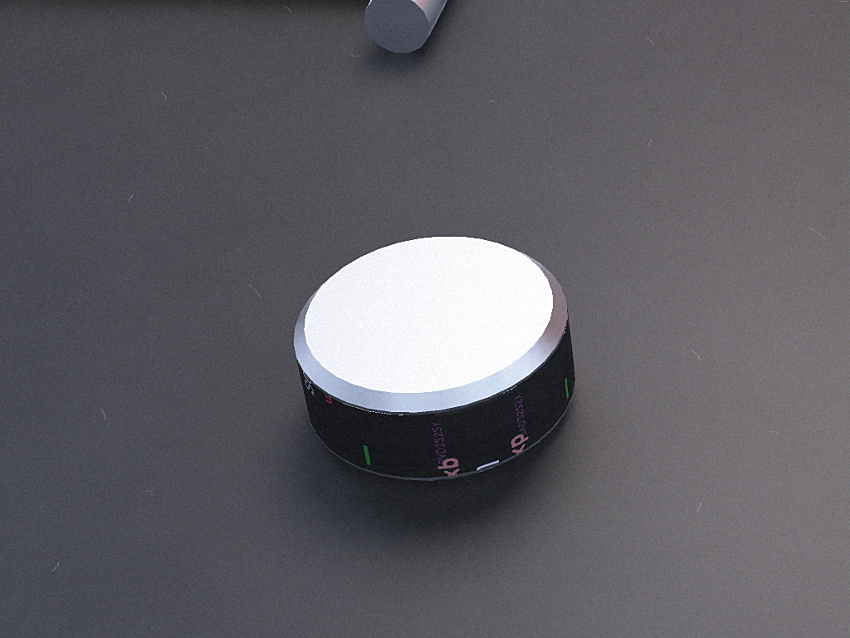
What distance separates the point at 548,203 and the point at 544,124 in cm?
5.1

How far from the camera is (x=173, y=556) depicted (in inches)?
25.13

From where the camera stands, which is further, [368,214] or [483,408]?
[368,214]

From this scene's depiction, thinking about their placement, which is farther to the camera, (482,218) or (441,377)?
(482,218)

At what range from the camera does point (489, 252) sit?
677 millimetres

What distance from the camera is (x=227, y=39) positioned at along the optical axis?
87.5 cm

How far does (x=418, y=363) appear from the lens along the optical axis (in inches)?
25.13

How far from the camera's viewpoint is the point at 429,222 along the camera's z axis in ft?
2.477

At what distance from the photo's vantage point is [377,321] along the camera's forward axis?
657 millimetres

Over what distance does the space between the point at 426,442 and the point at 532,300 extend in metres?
0.057

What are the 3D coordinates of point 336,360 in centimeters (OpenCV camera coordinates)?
(-2.7, 1.2, 64.5)

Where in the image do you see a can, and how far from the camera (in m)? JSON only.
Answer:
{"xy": [436, 358], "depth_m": 0.639}

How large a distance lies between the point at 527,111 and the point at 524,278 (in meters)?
0.153

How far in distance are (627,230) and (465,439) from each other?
134mm

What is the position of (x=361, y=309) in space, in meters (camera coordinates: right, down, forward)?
(-0.020, -0.003, 0.663)

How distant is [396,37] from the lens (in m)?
0.844

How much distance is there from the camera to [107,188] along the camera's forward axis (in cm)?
80.0

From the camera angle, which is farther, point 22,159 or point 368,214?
point 22,159
